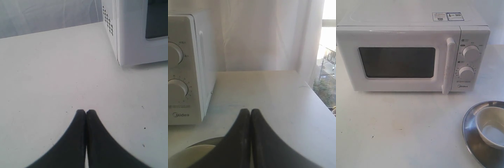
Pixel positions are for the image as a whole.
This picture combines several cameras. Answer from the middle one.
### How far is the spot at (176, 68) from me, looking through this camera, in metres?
Roughly 0.301 metres.

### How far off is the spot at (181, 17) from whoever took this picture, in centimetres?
Looks like 25.7 centimetres.

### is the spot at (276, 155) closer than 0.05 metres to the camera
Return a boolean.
False

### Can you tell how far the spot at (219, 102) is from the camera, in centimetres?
48.0 centimetres, roughly.

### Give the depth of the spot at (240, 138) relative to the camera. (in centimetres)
Close to 8.1 centimetres.

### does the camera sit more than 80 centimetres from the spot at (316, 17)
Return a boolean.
False

